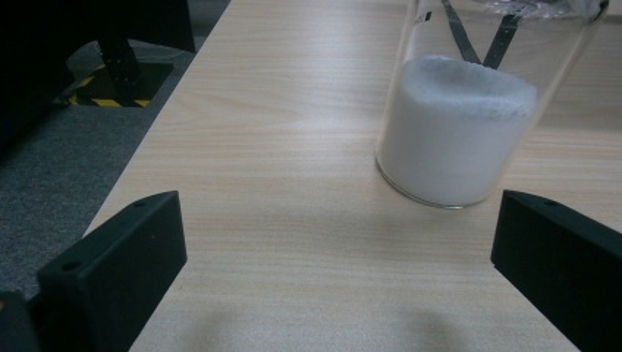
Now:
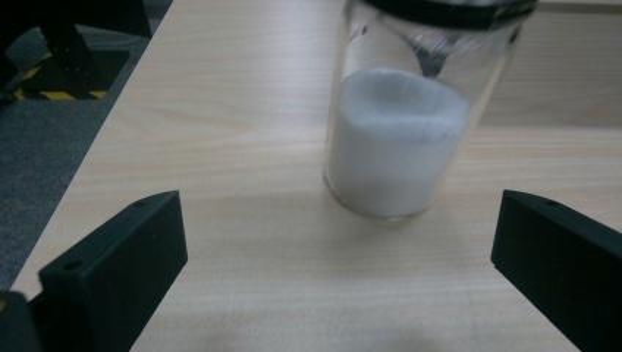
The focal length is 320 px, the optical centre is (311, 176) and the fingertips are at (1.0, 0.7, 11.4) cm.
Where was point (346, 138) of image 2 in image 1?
[406, 117]
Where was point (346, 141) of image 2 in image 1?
[406, 120]
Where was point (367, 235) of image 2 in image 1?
[419, 221]
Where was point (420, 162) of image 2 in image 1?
[486, 141]
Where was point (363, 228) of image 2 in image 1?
[415, 214]
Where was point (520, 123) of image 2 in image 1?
[583, 126]
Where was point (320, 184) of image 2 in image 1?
[372, 170]
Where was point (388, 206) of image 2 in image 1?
[444, 192]
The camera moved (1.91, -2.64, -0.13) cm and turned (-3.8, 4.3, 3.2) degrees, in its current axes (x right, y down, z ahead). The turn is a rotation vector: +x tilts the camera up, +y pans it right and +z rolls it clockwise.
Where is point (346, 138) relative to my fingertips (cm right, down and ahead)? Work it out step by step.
In image 1: (406, 117)
Lens distortion: small
Corrected for the turn = (406, 117) rotated by (3.8, -4.3, -3.2) degrees = (378, 92)
Disparity in y = 92 - 138 = -46 px
Pixels from centre = 92 - 176 = -84 px
Depth = (focal length * move down - pixels from centre * move ahead) / disparity = (320 * (-2.64) - (-84) * (-0.13)) / (-46) = (-844.8 - 10.92) / (-46) = -855.72 / (-46) = 18.6 cm
Right of the camera = (x - centre x) * depth / focal length = (346 - 311) * 18.6 / 320 = 2.0 cm
Down from the camera = (y - centre y) * depth / focal length = (138 - 176) * 18.6 / 320 = -2.2 cm
Offset = (right, down, depth) - fingertips = (2.0, -2.2, 18.6) - (1.0, 0.7, 11.4) = (1.0, -2.9, 7.2) cm
Between the fingers? no
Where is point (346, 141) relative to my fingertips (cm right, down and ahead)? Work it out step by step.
In image 1: (406, 120)
Lens distortion: small
Corrected for the turn = (406, 120) rotated by (3.8, -4.3, -3.2) degrees = (378, 95)
Disparity in y = 95 - 141 = -46 px
Pixels from centre = 95 - 176 = -81 px
Depth = (focal length * move down - pixels from centre * move ahead) / disparity = (320 * (-2.64) - (-81) * (-0.13)) / (-46) = (-844.8 - 10.53) / (-46) = -855.33 / (-46) = 18.6 cm
Right of the camera = (x - centre x) * depth / focal length = (346 - 311) * 18.6 / 320 = 2.0 cm
Down from the camera = (y - centre y) * depth / focal length = (141 - 176) * 18.6 / 320 = -2.0 cm
Offset = (right, down, depth) - fingertips = (2.0, -2.0, 18.6) - (1.0, 0.7, 11.4) = (1.0, -2.7, 7.2) cm
Between the fingers? no
